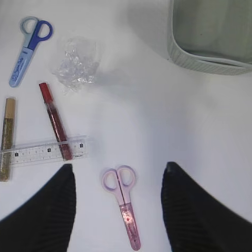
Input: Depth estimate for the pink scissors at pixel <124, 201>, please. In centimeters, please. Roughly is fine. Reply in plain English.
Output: Looking through the camera, the pink scissors at pixel <124, 201> is about 39 cm away.
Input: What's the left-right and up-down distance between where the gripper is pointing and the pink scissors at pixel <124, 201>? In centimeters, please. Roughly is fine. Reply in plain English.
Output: To center the pink scissors at pixel <124, 201> on the tool axis, the gripper moves 1 cm right and 21 cm down.
